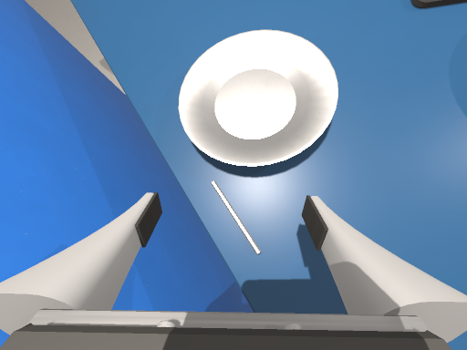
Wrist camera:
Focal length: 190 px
the plate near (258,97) left-right relation to gripper - right
Vertical gripper aim correction toward the plate (wrist cam) - up
sideways offset of the driver bit from fingertips - 0.3 centimetres right
point (257,192) side-to-side offset relative to the gripper - 2.3 centimetres right
